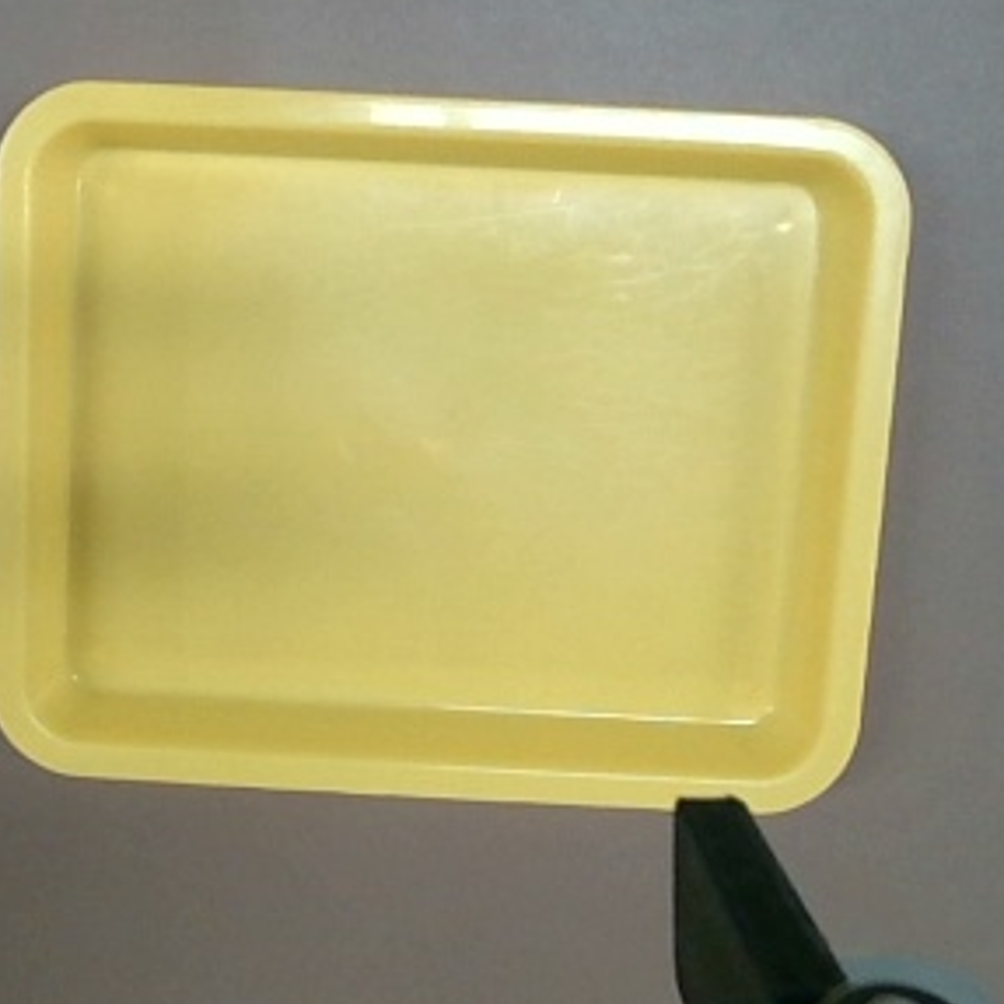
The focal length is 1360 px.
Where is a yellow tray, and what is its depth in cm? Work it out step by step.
Location: (439, 439)
Opposite edges: (420, 791), (457, 103)
Span in the image = √((457 − 420)² + (791 − 103)²) = 689 px
Actual span ≈ 26.1 cm
Depth = focal length × actual span / span in the image = 1360 × 26.1 / 689 = 51.5 cm
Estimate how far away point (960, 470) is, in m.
0.522
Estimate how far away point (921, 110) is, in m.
0.506
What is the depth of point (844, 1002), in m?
0.107
